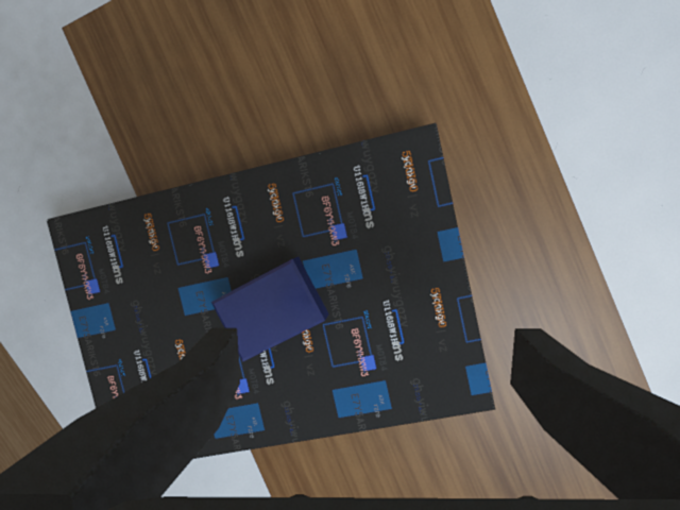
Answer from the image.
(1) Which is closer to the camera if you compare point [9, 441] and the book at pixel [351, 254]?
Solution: the book at pixel [351, 254]
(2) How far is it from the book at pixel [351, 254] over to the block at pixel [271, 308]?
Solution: 0.048 metres
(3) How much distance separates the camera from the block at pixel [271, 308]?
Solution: 0.210 metres
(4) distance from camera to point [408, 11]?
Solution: 0.231 metres
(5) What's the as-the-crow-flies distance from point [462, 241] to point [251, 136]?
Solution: 0.130 metres
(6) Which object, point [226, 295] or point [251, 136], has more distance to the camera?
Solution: point [251, 136]
